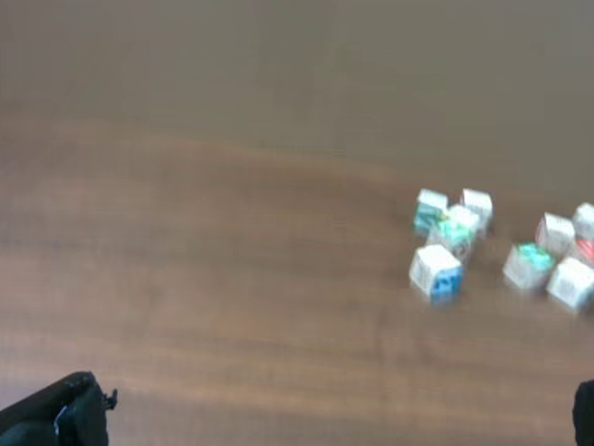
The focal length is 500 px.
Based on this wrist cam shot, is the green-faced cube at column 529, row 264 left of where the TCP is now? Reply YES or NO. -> NO
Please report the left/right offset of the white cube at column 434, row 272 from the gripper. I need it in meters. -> Right by 0.071 meters
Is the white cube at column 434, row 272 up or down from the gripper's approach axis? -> Down
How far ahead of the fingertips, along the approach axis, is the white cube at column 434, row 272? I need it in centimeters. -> ~28.3 centimeters
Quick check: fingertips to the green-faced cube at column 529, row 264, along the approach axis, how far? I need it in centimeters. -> ~32.2 centimeters
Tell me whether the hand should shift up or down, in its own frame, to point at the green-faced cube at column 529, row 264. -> Down
